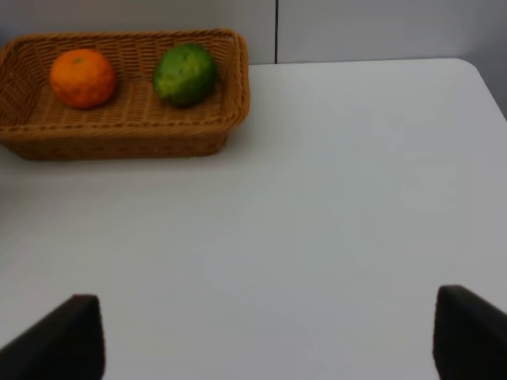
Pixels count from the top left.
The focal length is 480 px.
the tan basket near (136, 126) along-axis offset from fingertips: 0.382m
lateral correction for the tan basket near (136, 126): left
